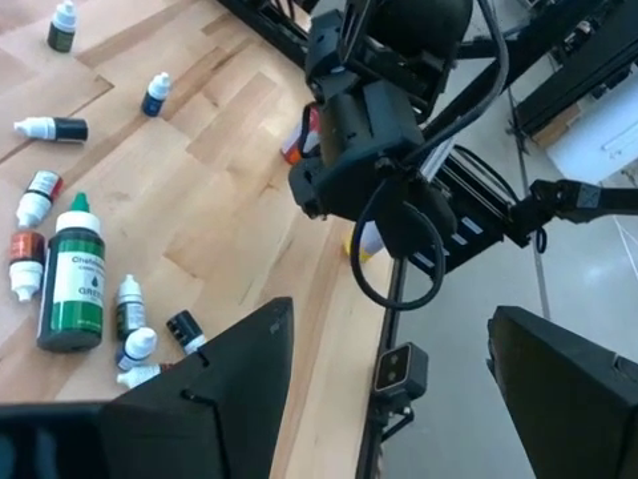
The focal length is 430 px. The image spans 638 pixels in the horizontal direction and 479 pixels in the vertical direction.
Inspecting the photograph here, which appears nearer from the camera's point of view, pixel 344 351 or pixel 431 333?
pixel 344 351

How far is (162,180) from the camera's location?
414 millimetres

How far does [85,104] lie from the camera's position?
41.0 cm

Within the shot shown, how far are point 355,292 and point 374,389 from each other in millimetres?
110

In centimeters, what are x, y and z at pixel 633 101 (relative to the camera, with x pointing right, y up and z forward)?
(249.9, 109.8, 320.1)

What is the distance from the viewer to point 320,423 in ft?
1.220

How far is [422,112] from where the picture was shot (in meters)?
0.294

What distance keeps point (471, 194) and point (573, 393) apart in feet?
2.320

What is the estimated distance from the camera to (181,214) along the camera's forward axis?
406 millimetres

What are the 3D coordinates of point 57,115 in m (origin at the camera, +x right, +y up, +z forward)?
(-0.223, 0.107, 0.389)

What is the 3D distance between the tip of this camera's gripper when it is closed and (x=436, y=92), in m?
0.230

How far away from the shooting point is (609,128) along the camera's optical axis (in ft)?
10.934

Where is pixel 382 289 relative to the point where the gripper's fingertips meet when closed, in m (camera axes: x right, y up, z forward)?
(0.056, -0.039, 0.400)

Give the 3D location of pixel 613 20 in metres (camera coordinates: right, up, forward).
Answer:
(2.243, 1.670, 3.085)

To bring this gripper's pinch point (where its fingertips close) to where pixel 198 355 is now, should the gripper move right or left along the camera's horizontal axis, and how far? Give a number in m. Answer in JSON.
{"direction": "left", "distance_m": 0.040}

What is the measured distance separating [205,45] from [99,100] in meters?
0.189

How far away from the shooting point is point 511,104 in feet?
12.094

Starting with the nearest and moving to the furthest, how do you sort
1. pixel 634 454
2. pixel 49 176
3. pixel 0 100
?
pixel 634 454 < pixel 49 176 < pixel 0 100

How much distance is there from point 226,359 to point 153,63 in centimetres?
49.6

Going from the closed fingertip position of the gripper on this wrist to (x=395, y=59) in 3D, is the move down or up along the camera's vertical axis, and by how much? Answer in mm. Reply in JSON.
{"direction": "up", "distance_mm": 136}

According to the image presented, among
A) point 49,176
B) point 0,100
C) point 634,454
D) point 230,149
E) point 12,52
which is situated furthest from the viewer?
point 230,149

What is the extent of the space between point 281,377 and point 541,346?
5.2 centimetres

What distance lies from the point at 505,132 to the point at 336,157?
3.610m

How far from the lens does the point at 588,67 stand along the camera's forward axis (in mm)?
3190

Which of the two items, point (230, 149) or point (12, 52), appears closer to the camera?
point (12, 52)

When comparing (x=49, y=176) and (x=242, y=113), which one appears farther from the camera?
(x=242, y=113)

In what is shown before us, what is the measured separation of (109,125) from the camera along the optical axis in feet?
1.353
